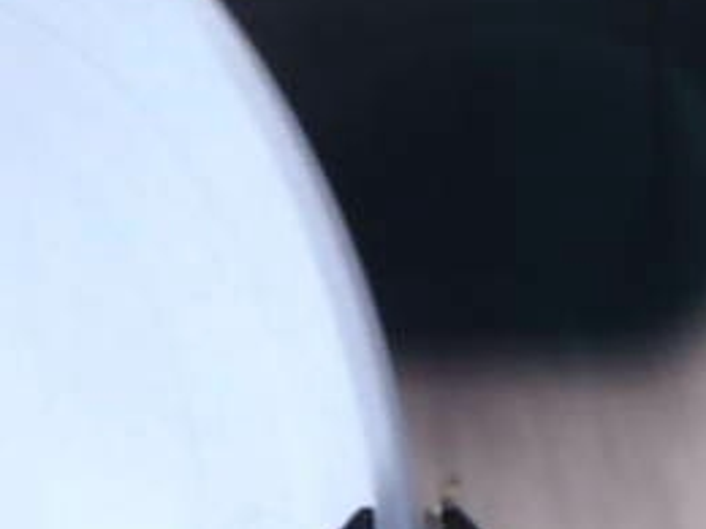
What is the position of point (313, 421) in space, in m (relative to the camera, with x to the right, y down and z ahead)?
(-0.005, 0.019, 0.150)

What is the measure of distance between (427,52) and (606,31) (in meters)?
0.036

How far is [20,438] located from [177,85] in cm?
6.0

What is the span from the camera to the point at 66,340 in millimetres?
173

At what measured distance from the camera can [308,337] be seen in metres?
0.149

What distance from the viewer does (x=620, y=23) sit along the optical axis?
0.703ft

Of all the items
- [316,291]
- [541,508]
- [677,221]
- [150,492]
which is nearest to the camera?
[316,291]

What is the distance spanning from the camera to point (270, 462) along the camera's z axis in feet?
0.508

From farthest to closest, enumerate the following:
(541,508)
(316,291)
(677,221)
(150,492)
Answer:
(541,508) > (677,221) > (150,492) > (316,291)

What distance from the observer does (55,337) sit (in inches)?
6.86

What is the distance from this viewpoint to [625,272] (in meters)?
0.215

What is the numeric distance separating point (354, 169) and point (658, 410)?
76 millimetres

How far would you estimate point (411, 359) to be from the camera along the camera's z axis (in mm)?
242

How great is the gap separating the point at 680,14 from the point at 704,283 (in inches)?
1.82

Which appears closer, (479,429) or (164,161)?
(164,161)

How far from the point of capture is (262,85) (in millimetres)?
134

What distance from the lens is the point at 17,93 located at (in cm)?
16.9

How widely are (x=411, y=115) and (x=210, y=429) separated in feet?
0.315

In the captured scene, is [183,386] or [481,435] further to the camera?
[481,435]

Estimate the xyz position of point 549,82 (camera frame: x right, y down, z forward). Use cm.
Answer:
(3.6, -3.3, 22.2)

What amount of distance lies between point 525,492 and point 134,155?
0.362 ft

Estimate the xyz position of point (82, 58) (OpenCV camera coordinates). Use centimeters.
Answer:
(-3.5, -2.7, 16.1)

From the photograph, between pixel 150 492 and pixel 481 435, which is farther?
pixel 481 435
